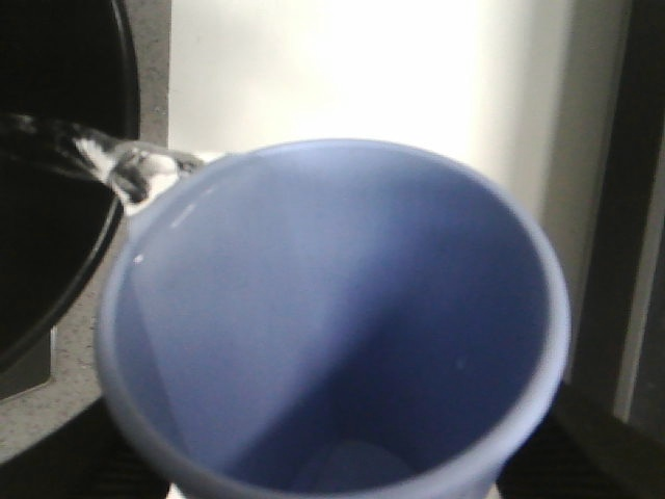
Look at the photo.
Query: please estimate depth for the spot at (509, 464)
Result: ~8.8 cm.
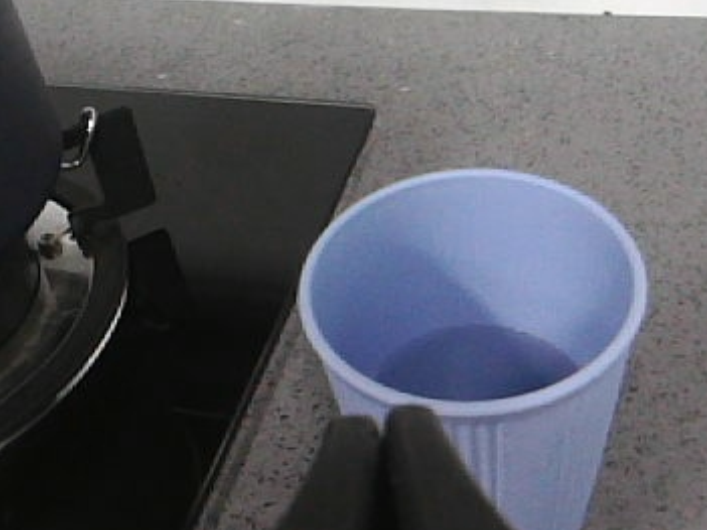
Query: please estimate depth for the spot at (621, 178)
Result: ~41.7 cm.
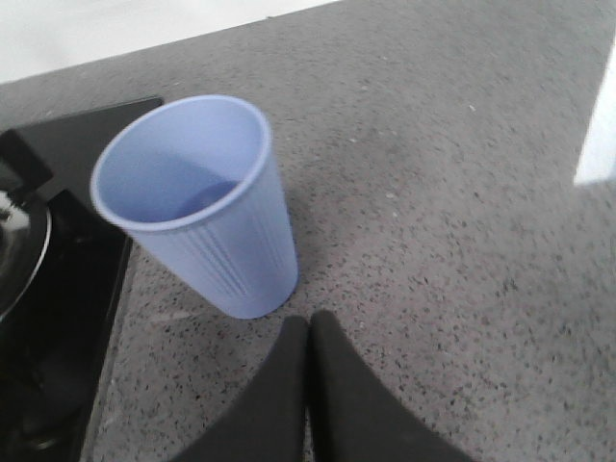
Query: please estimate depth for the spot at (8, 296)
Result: ~30.6 cm.
